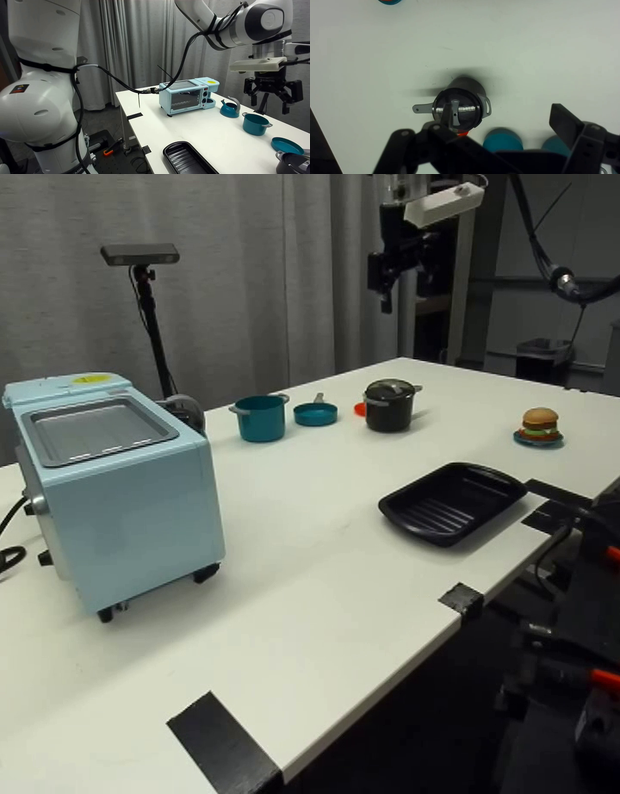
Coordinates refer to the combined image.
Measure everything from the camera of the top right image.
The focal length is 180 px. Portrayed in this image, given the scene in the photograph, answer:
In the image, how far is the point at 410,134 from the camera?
0.11m

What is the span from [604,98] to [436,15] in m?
0.44

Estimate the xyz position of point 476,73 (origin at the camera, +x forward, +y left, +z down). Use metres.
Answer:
(0.468, -0.029, -0.035)

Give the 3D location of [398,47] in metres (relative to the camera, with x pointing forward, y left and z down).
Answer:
(0.482, 0.177, -0.105)

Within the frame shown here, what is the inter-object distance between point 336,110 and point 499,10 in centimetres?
60.8

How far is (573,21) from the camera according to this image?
0.38 meters

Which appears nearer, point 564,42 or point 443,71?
point 564,42

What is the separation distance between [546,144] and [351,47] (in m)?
0.60

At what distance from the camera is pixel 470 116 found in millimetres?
412

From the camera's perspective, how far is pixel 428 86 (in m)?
0.51

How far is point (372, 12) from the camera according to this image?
0.46 metres

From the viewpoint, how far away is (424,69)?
49.2cm

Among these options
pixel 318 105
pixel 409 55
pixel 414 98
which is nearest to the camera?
pixel 409 55

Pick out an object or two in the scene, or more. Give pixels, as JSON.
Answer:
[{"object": "grey bar handle", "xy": [455, 112]}]

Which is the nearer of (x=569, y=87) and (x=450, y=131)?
(x=450, y=131)

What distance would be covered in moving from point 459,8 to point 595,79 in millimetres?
353

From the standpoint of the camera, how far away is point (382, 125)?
59.9 cm

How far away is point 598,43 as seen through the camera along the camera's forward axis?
383 millimetres
